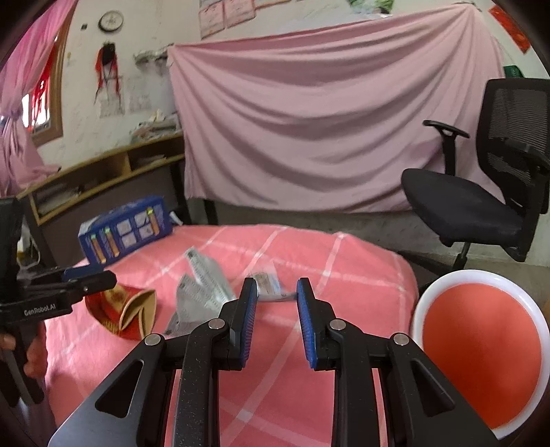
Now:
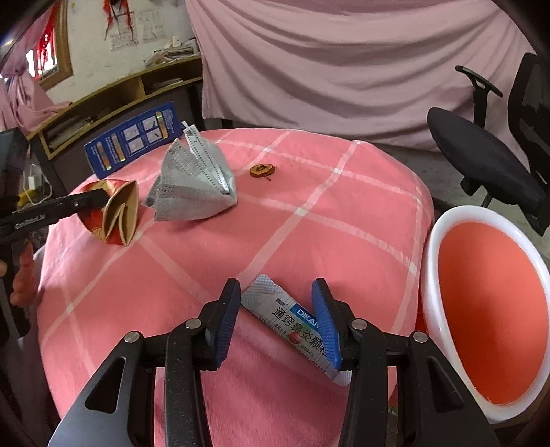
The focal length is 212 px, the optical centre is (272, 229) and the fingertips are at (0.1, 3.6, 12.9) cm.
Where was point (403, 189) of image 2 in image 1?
[387, 280]
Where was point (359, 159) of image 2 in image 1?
[344, 256]
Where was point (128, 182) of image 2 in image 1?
[143, 290]
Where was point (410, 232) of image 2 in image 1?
[395, 324]
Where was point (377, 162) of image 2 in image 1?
[361, 256]
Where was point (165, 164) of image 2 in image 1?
[178, 297]
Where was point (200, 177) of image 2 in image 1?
[207, 304]
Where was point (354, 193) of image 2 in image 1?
[342, 294]
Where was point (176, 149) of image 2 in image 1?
[185, 282]
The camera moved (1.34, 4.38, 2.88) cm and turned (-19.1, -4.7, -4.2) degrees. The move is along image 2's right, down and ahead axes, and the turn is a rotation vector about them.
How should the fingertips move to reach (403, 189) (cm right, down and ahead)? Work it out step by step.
In image 1: (387, 280)
Lens distortion: too large to triangulate
Depth ≈ 21.0 cm
Right of the camera ≈ 15.3 cm
Down from the camera ≈ -4.7 cm
From the fingertips = (right, down, depth) − fingertips = (15.3, -4.7, 21.0) − (0.1, 3.6, 12.9) = (15.2, -8.3, 8.1) cm
Between the fingers? no
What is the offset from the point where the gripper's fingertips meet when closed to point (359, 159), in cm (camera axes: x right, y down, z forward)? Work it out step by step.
In image 1: (344, 256)
Lens distortion: too large to triangulate
Depth ≈ 25.2 cm
Right of the camera ≈ 11.4 cm
Down from the camera ≈ -9.2 cm
From the fingertips = (right, down, depth) − fingertips = (11.4, -9.2, 25.2) − (0.1, 3.6, 12.9) = (11.3, -12.8, 12.3) cm
Between the fingers? no
